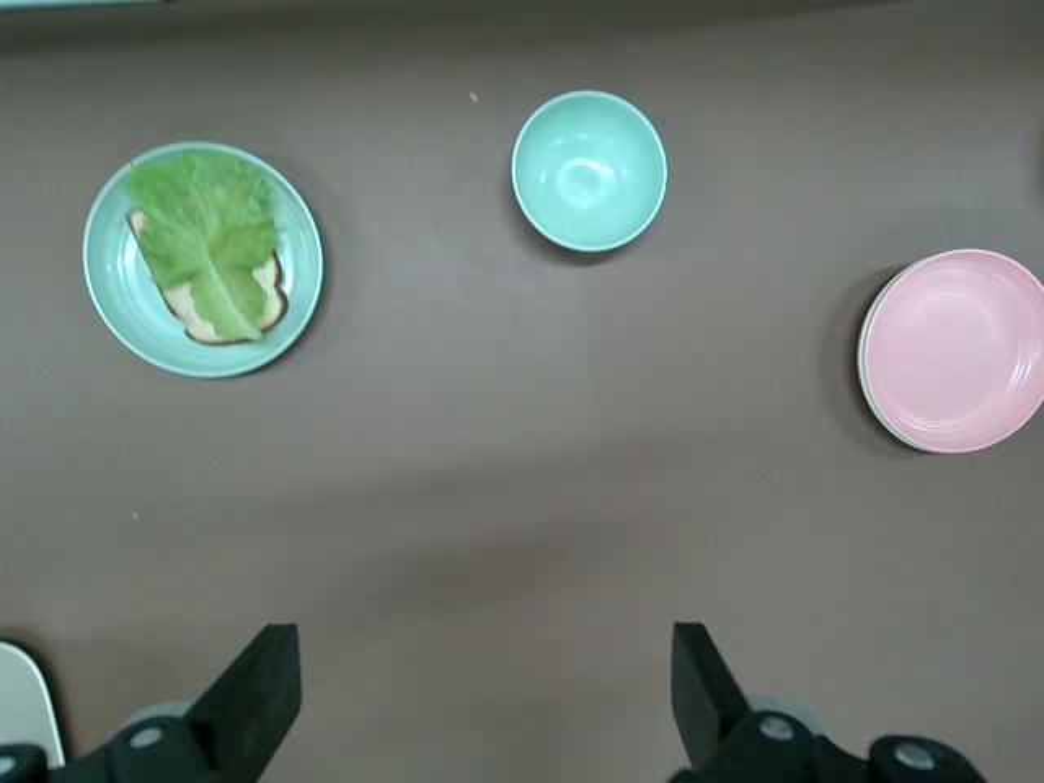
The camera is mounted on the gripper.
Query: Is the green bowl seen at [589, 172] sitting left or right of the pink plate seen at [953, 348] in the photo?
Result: left
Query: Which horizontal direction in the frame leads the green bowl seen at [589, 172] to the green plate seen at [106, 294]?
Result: left
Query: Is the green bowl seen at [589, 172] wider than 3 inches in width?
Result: yes
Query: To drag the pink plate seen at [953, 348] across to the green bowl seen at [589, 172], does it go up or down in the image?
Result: up
